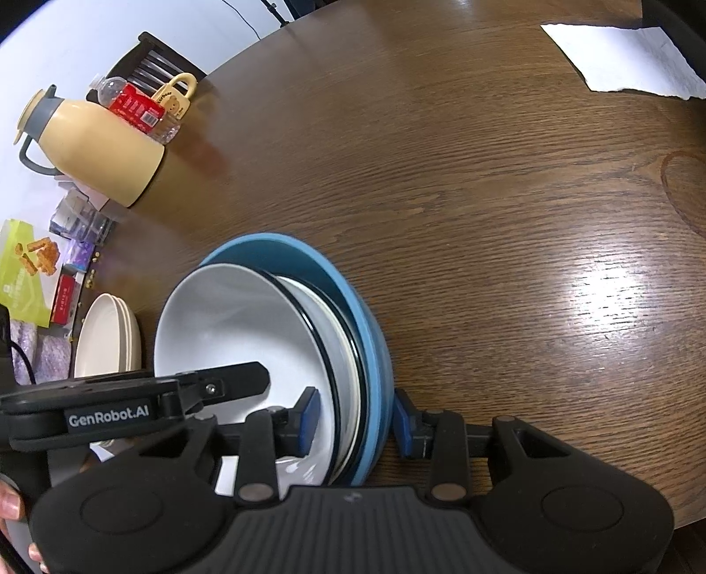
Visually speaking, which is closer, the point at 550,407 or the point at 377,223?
the point at 550,407

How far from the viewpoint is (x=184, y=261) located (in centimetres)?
32.6

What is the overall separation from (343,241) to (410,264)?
5.5 cm

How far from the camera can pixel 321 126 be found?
280mm

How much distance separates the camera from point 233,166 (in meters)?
0.333

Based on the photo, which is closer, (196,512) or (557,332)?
(196,512)

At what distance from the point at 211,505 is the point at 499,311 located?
16.6cm

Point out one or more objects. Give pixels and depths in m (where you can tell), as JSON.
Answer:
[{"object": "yellow jug", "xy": [97, 150], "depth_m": 0.361}, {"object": "blue plate", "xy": [353, 309]}, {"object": "water bottle", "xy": [133, 104]}, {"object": "mug", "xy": [177, 95], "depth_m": 0.480}, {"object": "white bowl", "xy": [238, 327], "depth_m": 0.158}]

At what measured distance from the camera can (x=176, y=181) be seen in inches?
16.00

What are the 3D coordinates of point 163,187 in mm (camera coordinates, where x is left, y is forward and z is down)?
(308, 428, -208)

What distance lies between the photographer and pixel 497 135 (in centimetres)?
19.4

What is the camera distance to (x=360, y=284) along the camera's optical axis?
0.214 metres

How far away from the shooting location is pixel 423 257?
0.651ft

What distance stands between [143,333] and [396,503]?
388 millimetres

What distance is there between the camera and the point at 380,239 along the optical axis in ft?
0.708

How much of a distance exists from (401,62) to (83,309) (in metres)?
0.700

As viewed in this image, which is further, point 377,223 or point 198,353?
point 377,223

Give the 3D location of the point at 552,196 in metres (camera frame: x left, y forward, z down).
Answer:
(-0.123, 0.168, -0.076)
